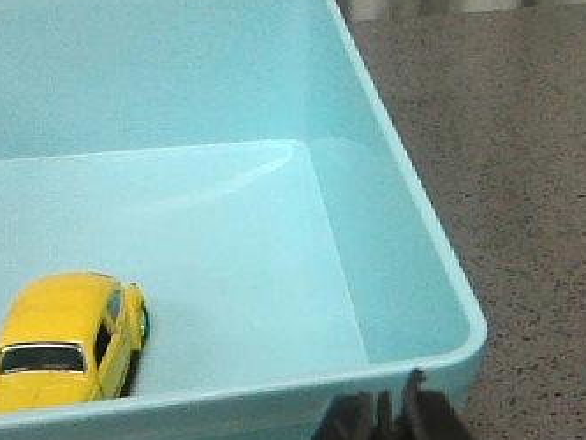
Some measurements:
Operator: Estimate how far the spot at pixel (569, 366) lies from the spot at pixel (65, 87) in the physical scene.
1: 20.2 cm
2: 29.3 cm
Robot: 2
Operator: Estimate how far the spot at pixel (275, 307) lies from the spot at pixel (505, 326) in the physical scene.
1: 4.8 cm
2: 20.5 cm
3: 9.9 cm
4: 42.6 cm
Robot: 3
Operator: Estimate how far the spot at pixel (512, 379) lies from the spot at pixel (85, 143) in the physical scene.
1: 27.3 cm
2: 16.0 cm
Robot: 1
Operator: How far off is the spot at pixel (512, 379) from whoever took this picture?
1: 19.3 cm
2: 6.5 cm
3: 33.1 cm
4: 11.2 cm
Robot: 3
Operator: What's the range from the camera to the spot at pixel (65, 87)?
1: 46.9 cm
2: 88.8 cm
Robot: 1
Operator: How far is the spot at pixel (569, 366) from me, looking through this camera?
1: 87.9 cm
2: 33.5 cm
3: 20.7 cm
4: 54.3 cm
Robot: 2
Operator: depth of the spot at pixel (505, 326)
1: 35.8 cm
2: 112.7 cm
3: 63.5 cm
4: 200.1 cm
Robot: 1
